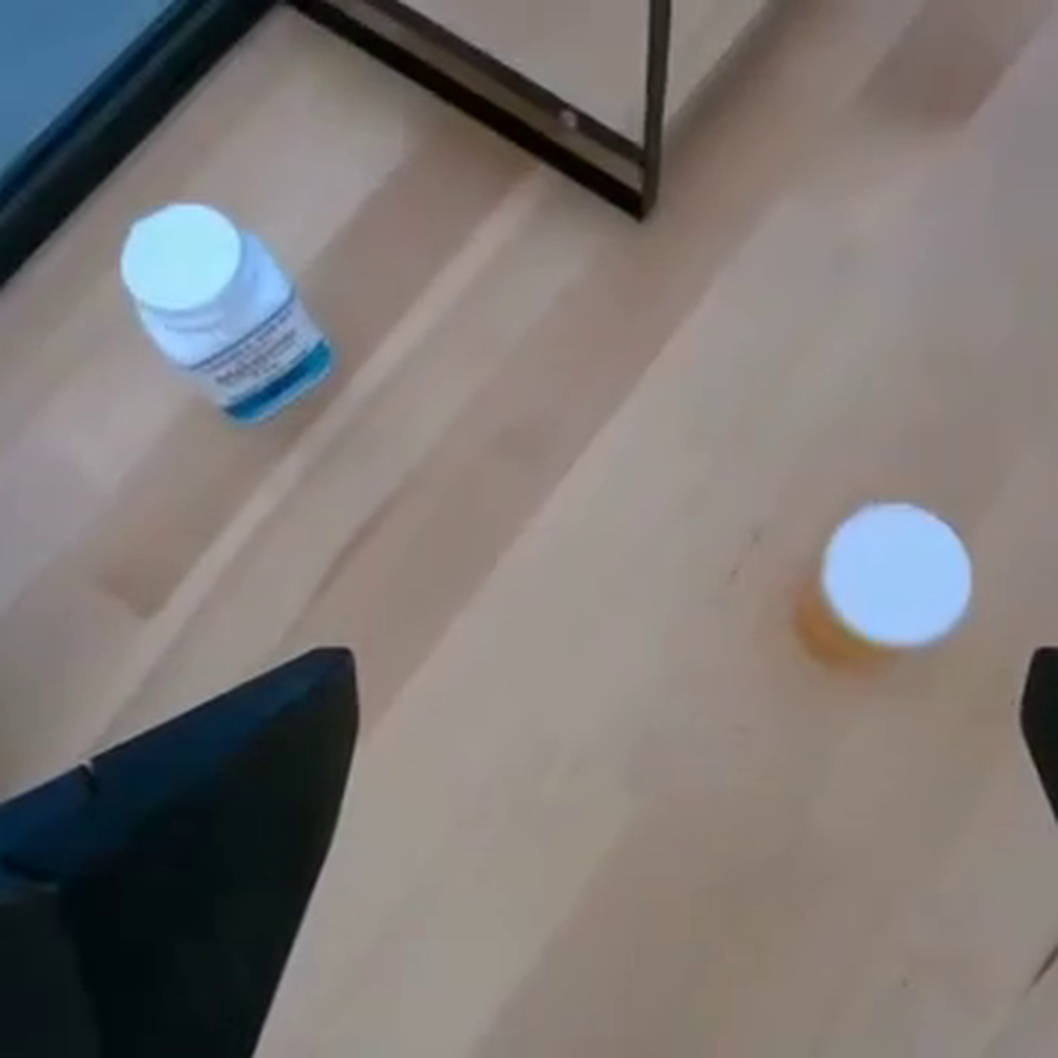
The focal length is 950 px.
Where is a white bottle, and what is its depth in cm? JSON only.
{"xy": [233, 333], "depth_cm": 32.1}
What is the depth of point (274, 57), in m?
0.420
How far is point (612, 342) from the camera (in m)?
0.385
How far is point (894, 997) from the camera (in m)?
0.322
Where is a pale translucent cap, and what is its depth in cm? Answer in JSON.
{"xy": [894, 577], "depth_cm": 29.2}
